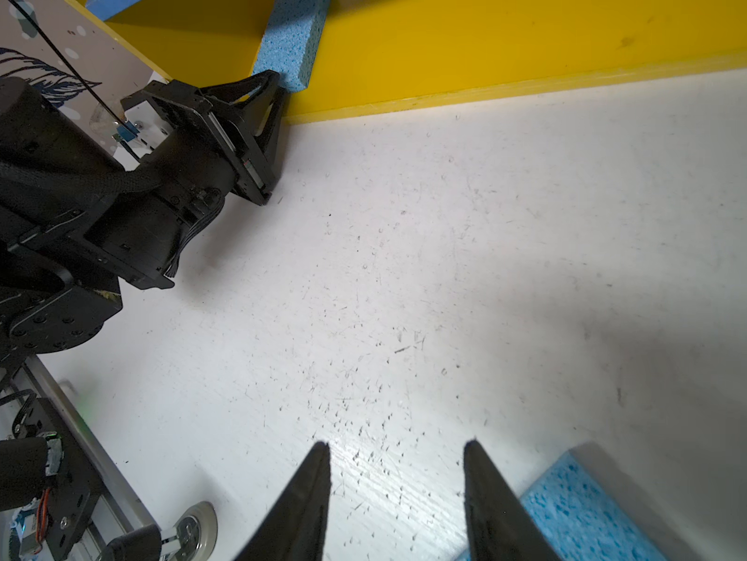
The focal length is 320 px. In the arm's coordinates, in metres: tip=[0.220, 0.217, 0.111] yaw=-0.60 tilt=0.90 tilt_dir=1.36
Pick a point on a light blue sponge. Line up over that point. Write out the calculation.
Light blue sponge: at (289, 43)
Going straight down, the gripper lands at: (468, 426)
Gap right in the image ≈ -0.148 m
Gap up in the image ≈ 0.331 m
Image right, in the arm's axes = (cos(yaw), sin(yaw)) = (cos(-0.60), sin(-0.60)) = (0.825, -0.565)
Image up, in the arm's axes = (-sin(yaw), cos(yaw)) = (0.565, 0.825)
Move = gap right · image right + gap up · image up = -0.148 · (0.825, -0.565) + 0.331 · (0.565, 0.825) = (0.065, 0.357) m
New position = tip + move = (0.220, 0.217) + (0.065, 0.357) = (0.285, 0.574) m
Length of the move = √(0.065² + 0.357²) = 0.363 m
Lined up to begin with (within 0.02 m)? 0.363 ≥ 0.02, so no
